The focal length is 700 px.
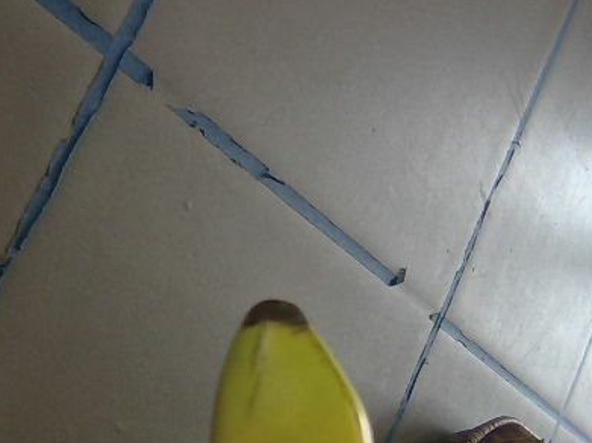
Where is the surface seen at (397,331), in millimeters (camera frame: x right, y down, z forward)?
(80, 88, 569)

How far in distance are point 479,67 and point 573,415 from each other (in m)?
0.57

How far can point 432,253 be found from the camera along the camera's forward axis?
584mm

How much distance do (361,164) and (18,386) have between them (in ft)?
0.88

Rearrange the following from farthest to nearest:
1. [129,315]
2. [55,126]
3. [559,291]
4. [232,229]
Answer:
[559,291] → [232,229] → [129,315] → [55,126]

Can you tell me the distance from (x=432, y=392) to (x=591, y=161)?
13.31 inches

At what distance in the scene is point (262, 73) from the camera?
39.7cm

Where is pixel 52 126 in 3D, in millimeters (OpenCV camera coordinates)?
(-108, -42, 306)

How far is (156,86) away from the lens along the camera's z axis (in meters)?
0.34

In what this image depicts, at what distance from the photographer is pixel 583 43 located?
71.6 cm

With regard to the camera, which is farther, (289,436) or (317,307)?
(317,307)

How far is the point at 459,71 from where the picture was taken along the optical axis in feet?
1.82

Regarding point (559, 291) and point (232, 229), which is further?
point (559, 291)

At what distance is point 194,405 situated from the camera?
41.1 cm

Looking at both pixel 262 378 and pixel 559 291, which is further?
pixel 559 291

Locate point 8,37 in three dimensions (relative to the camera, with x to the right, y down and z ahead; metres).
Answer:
(-0.118, -0.076, 0.283)

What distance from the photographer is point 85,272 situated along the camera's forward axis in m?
0.34

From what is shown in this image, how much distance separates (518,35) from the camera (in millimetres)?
611

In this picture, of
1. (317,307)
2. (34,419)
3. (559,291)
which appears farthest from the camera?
(559,291)

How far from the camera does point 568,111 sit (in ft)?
2.37

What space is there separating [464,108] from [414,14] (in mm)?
107

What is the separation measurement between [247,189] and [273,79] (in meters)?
0.07

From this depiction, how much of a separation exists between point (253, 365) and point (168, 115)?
0.741 ft
